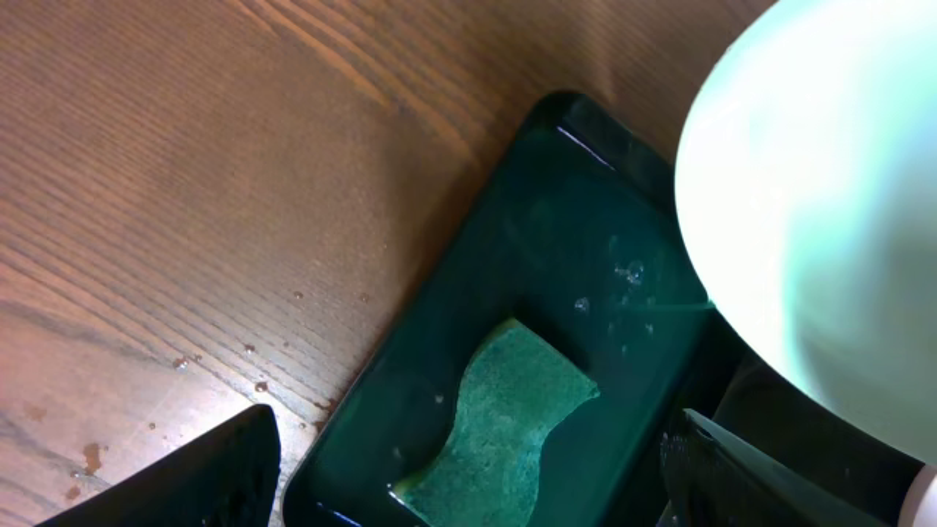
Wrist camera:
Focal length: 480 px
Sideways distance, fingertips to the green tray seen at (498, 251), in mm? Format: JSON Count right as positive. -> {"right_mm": 16}
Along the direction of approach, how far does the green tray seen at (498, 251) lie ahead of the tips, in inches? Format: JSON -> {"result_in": 7.4}
